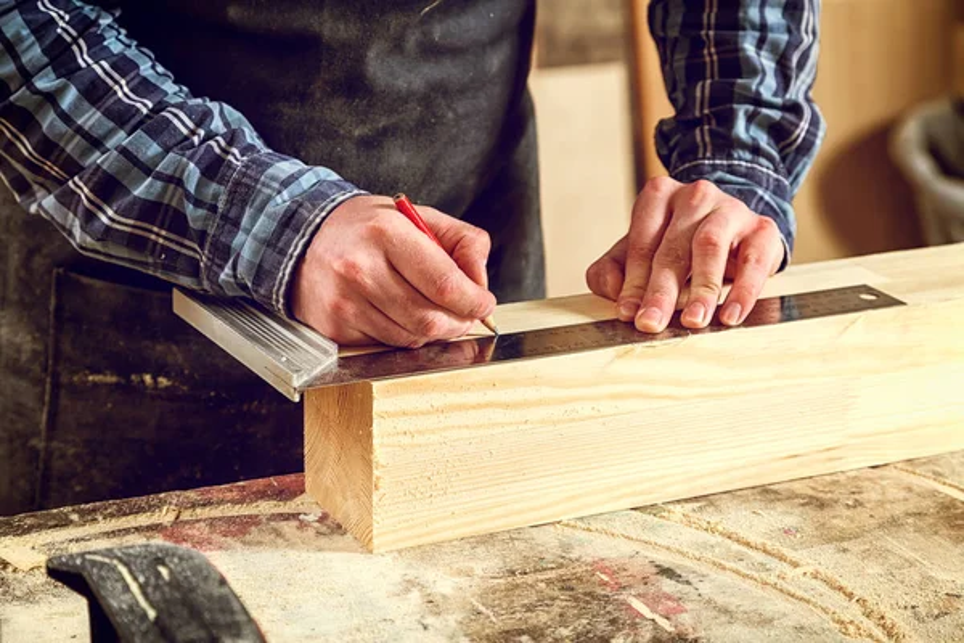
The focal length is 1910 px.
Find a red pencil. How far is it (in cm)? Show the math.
Position in the image: (424, 229)
Edges: (397, 195), (497, 333)
Size in pixels = sqrt((497 - 397)**2 + (333 - 195)**2) = 170 px
Physical size ~ 7.6 cm
Depth = focal length * physical size / size in pixels = 1910 * 7.6 / 170 = 85.4 cm
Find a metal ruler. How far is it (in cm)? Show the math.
Position in the image: (322, 364)
Edges: (193, 325), (894, 299)
Size in pixels = sqrt((894 - 193)**2 + (325 - 299)**2) = 701 px
Physical size ~ 31.4 cm
Depth = focal length * physical size / size in pixels = 1910 * 31.4 / 701 = 85.6 cm
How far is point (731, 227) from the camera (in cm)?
93.3
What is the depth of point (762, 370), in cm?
89.4
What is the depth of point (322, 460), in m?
0.866
